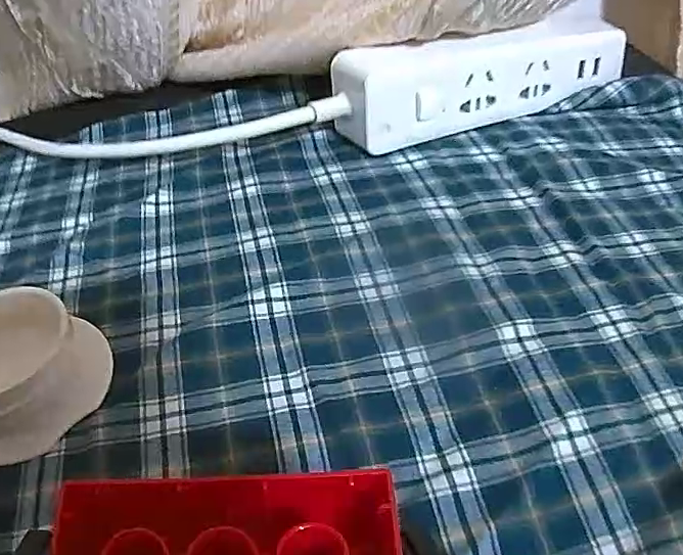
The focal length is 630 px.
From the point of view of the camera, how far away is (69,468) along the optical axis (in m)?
0.162

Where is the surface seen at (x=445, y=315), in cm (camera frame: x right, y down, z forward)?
(3.4, 1.2, 20.6)

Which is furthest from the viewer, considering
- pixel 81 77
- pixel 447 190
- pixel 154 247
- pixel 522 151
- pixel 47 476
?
pixel 81 77

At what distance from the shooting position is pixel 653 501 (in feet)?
0.493

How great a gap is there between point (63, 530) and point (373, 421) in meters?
0.096

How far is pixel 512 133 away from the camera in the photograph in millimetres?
307

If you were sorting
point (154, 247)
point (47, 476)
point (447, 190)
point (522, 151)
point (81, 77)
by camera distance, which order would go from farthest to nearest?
point (81, 77) → point (522, 151) → point (447, 190) → point (154, 247) → point (47, 476)

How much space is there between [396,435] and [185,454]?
2.32 inches

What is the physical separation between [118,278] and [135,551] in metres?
0.146

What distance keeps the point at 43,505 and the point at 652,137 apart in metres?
0.329

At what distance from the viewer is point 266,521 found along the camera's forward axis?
104 mm

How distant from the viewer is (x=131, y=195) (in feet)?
0.896

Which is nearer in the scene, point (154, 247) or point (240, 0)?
point (154, 247)

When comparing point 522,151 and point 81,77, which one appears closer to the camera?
point 522,151

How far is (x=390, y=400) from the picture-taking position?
18.1cm

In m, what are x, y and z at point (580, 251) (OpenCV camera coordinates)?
(0.093, -0.012, 0.234)

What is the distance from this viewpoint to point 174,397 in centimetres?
18.3

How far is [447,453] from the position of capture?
16.6cm

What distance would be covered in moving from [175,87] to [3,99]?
0.356ft

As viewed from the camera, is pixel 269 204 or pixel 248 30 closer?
pixel 269 204

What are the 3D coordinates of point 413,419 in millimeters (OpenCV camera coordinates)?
(21, 39, 175)

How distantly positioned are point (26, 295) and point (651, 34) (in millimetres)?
440

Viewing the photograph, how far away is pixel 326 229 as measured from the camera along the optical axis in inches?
9.68
